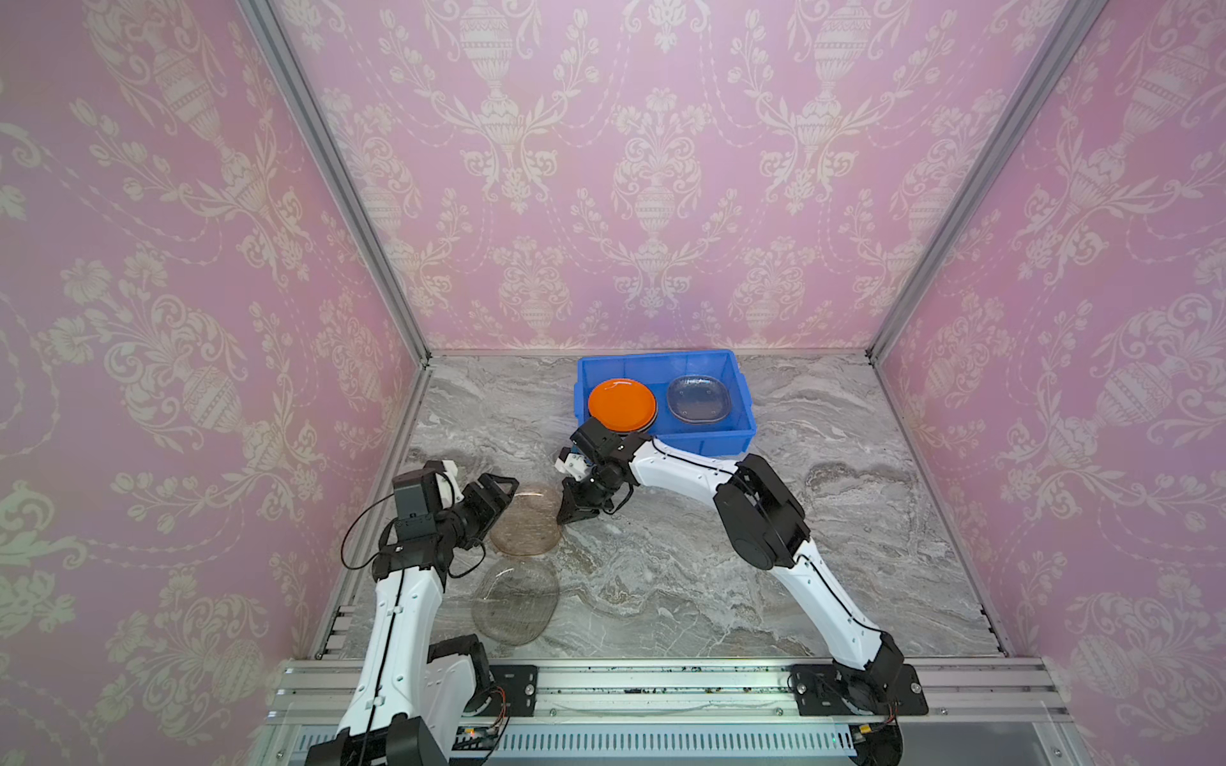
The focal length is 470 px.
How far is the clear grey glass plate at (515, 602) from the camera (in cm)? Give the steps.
Edge pixels: (515, 559), (515, 646)
Real size: about 14.8 cm
Size in pixels = 646 - 559 = 87 px
Depth = focal length * real size / size in pixels = 470 * 14.8 / 87 = 80.0 cm
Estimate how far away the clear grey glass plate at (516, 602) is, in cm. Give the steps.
Edge pixels: (472, 602), (559, 602)
Real size: about 15.4 cm
Size in pixels = 559 - 472 = 87 px
Depth = focal length * real size / size in pixels = 470 * 15.4 / 87 = 83.2 cm
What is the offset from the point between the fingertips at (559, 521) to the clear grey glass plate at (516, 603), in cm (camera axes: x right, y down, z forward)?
-6.5, 12.4, -9.0
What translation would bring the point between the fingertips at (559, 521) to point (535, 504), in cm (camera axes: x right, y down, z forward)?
-5.5, -2.5, 3.5
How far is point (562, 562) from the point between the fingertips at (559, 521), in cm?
8.0
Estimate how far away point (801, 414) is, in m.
1.119
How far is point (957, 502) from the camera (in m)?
0.981
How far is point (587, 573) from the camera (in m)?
0.878
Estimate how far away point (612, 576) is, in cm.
87.6
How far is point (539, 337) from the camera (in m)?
1.246
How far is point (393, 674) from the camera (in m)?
0.450
